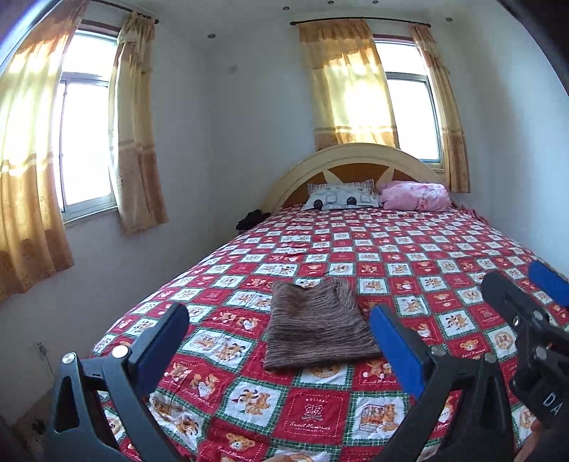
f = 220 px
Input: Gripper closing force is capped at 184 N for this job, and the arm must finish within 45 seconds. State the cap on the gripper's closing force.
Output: 184 N
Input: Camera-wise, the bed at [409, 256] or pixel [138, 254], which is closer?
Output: the bed at [409, 256]
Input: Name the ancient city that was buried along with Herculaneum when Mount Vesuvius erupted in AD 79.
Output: Pompeii was buried by that eruption.
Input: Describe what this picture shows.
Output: A robot's grippers reach towards a large bed with a patterned cover, pillows and a brown piece of fabric lying on it, in a room with two curtained windows.
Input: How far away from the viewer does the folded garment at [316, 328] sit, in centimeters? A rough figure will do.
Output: 38 cm
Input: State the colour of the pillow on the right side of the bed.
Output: The pillow on the right is pink.
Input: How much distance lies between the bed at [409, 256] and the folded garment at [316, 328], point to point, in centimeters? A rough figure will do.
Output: 51 cm
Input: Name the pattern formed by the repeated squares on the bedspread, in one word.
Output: Checkered
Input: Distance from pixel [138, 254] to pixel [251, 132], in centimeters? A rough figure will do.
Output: 154 cm
